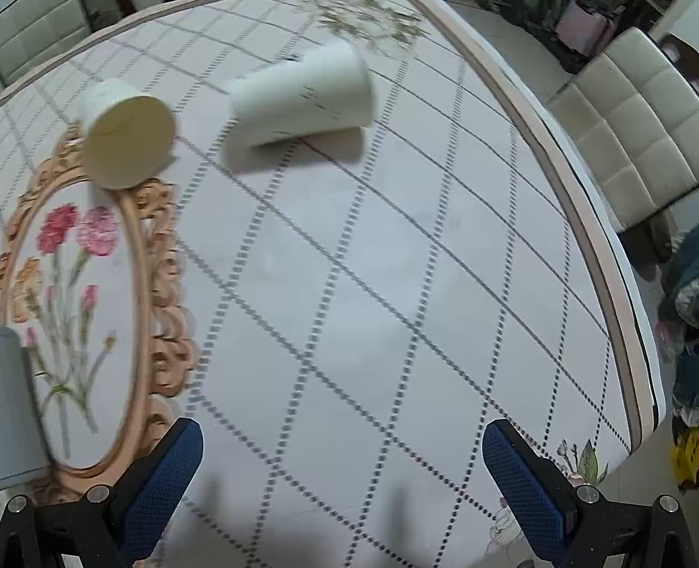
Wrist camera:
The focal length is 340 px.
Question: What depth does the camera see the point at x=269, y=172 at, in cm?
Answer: About 22.3cm.

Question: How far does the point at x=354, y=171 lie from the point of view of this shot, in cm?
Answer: About 23.0cm.

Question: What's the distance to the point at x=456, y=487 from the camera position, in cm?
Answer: About 17.2cm.

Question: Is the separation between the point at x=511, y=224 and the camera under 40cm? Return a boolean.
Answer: True

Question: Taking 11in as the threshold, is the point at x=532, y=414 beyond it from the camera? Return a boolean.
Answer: False

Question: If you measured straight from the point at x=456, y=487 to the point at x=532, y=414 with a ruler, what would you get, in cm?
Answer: About 7.2cm.

